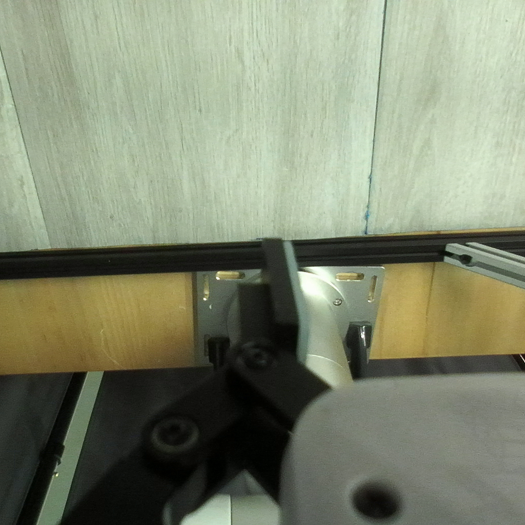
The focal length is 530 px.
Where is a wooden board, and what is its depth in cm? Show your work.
Pixel: (195, 101)
Opposite edges: (21, 123), (373, 123)
Apparent size = 373 - 21 = 352 px
Physical size ~ 30.4 cm
Distance = focal length * physical size / apparent size = 530 * 30.4 / 352 = 45.8 cm
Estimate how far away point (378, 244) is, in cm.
50.0
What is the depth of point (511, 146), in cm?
46.0
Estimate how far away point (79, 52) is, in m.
0.43
